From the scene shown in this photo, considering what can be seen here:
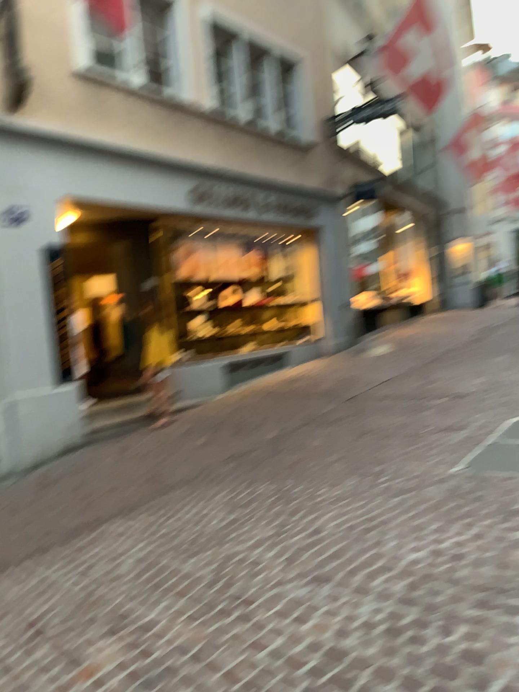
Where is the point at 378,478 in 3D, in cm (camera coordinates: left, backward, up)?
(-85, -405, -99)

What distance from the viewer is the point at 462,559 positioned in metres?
2.70

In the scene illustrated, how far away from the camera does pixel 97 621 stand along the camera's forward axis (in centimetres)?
289

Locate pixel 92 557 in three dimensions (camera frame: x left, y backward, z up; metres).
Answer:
(1.09, -3.79, -1.44)

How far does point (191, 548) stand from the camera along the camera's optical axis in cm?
357

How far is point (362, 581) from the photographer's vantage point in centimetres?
270

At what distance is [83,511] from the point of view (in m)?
4.82

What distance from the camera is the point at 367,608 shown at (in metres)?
2.47

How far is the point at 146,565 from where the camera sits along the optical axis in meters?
3.47

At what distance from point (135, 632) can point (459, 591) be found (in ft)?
4.88

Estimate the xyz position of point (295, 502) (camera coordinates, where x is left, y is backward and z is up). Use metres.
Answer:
(-0.25, -3.96, -1.13)

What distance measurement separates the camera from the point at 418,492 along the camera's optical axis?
3.64 meters

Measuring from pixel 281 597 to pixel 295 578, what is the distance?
17 cm

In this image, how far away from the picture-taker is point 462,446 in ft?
14.4
